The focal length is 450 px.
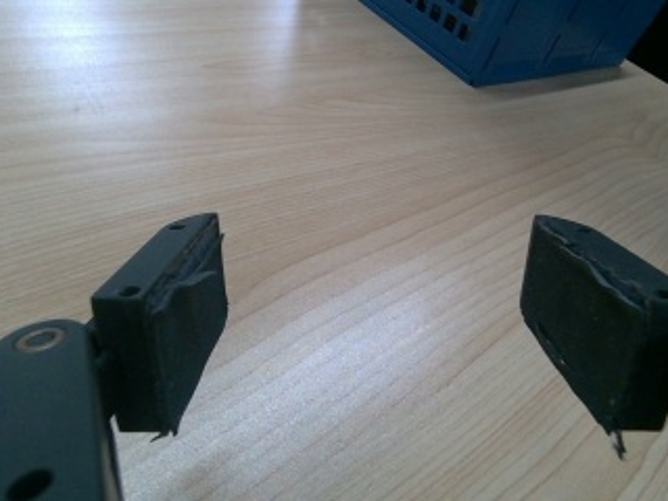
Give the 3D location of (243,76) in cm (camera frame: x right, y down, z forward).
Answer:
(-5.7, -11.0, 28.7)

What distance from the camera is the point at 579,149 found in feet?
1.075

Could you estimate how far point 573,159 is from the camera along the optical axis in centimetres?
31.4

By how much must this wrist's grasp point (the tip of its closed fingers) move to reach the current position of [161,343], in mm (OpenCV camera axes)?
(-36, 20, -34)

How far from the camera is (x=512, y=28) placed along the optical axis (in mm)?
332

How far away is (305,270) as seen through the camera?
0.635 feet

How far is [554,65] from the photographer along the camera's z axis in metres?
0.402

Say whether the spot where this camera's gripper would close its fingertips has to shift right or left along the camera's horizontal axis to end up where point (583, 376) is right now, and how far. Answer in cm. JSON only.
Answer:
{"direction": "right", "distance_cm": 4.0}

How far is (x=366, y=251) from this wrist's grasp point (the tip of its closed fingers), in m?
0.102

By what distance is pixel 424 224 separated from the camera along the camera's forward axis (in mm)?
231

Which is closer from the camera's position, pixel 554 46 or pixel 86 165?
pixel 86 165

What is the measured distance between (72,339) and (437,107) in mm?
298

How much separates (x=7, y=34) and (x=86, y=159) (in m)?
0.121

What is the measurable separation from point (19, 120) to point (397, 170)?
190 millimetres

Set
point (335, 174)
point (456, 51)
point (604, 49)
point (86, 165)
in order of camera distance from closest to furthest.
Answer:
1. point (86, 165)
2. point (335, 174)
3. point (456, 51)
4. point (604, 49)

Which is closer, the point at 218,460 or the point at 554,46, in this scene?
the point at 218,460

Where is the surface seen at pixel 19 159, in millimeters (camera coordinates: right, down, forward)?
(-136, -39, 199)

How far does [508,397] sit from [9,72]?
0.287 m

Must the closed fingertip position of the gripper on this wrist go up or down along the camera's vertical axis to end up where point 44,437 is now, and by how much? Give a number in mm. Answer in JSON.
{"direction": "down", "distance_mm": 26}

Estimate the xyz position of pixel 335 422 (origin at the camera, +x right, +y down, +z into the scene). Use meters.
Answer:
(0.000, 0.058, 0.153)

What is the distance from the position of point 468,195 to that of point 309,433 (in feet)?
0.543

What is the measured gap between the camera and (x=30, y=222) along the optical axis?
0.589ft

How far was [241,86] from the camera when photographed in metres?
0.278

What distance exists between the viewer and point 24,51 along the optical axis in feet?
0.830

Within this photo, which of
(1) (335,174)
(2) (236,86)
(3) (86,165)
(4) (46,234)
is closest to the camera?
(4) (46,234)

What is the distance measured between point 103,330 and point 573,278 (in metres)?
0.084

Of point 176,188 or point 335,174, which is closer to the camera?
point 176,188
